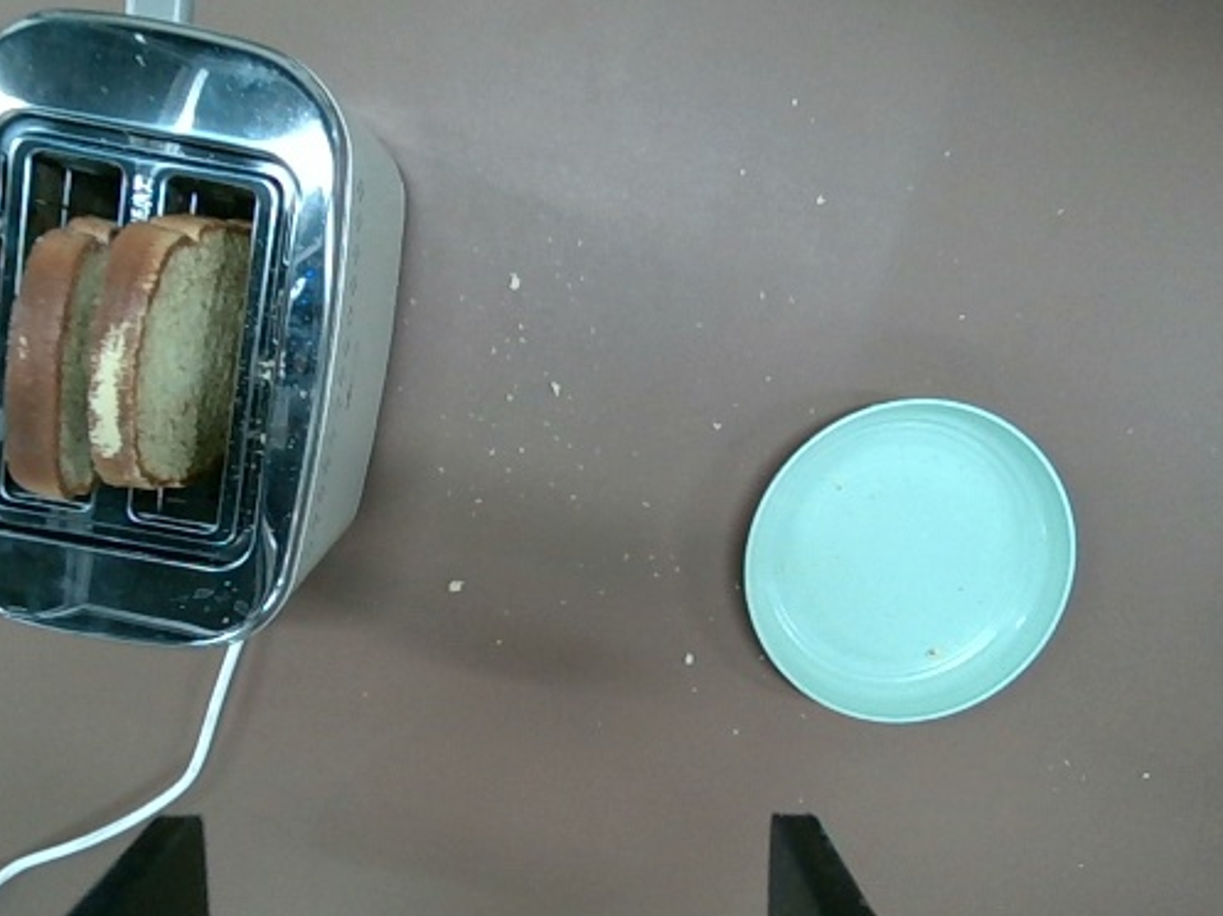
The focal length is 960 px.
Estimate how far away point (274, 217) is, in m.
0.367
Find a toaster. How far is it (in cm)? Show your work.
Location: (136, 116)
Edge pixels: (130, 638), (194, 29)
Span in pixels = √((194 − 130)² + (638 − 29)²) = 612 px
Actual span ≈ 24.2 cm
Depth = focal length × actual span / span in pixels = 960 × 24.2 / 612 = 38.0 cm
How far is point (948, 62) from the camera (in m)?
0.534
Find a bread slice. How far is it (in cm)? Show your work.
Location: (175, 296)
Edge pixels: (147, 487), (181, 218)
Span in pixels = √((181 − 147)² + (487 − 218)²) = 271 px
Actual span ≈ 10.1 cm
Depth = focal length × actual span / span in pixels = 960 × 10.1 / 271 = 35.8 cm
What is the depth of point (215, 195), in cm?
37.3
